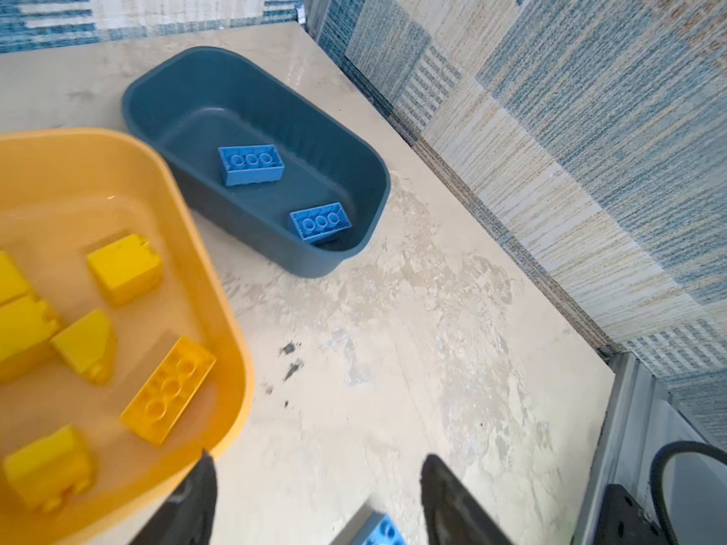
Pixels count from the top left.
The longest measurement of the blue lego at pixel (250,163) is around 6.6 cm.
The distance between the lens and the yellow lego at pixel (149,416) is 22.1 cm.
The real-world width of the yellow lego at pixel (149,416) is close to 3.1 cm.
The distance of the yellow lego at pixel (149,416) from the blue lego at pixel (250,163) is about 24.2 cm.
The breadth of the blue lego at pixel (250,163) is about 4.1 cm.
